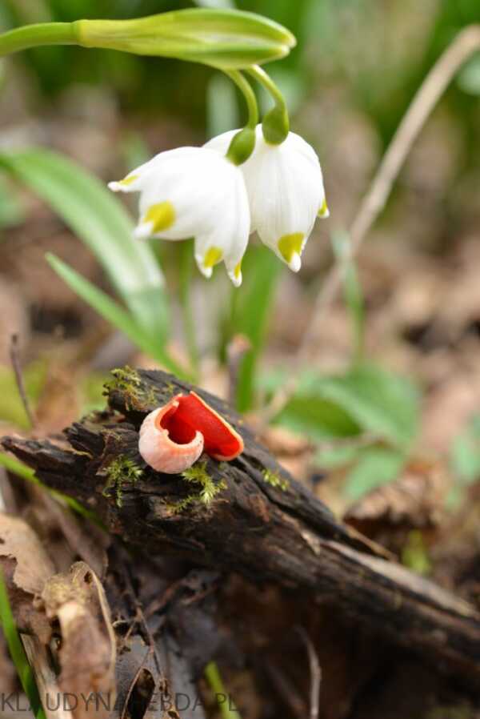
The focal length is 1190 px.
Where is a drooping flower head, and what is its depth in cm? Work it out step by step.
Location: (282, 192)
Endpoints: (259, 125), (298, 271)
Size in pixels = √((298 - 259)² + (271 - 125)²) = 151 px
Actual size ≈ 2.3 cm
Depth = focal length · actual size / size in pixels = 1190 · 2.3 / 151 = 18.1 cm
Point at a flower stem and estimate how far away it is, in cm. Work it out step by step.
Location: (249, 130)
Endpoints: (241, 73), (242, 163)
Size in pixels = √((242 - 241)² + (163 - 73)²) = 90 px
Actual size ≈ 1.3 cm
Depth = focal length · actual size / size in pixels = 1190 · 1.3 / 90 = 17.2 cm
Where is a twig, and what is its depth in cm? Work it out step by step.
Location: (20, 378)
Endpoints: (12, 335), (31, 427)
Size in pixels = √((31 - 12)² + (427 - 335)²) = 94 px
Actual size ≈ 1.7 cm
Depth = focal length · actual size / size in pixels = 1190 · 1.7 / 94 = 21.5 cm
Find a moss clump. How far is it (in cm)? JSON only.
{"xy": [202, 484], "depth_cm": 18.2}
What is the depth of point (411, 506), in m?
0.25
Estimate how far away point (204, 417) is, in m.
0.18
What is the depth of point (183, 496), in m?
0.18
